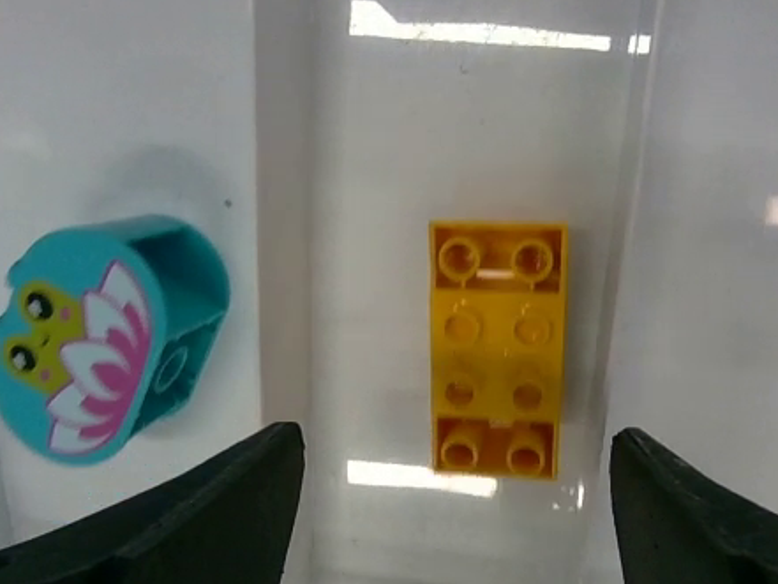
If the gripper moved sideways into the round cyan frog-print brick at (97,339), which side of the gripper, left or right, would trail behind the contact, as the camera sees it?
right
If you nudge a selection box from the round cyan frog-print brick at (97,339) to the oblong yellow brick at (500,353) on this image using arrow keys, do you press right or left?
right
